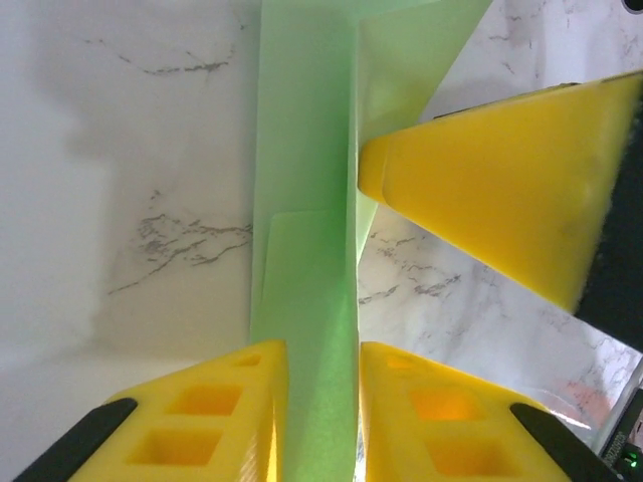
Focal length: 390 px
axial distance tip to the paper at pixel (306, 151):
3.6 cm
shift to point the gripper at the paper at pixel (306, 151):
left: 0.5 cm, up: 4.1 cm
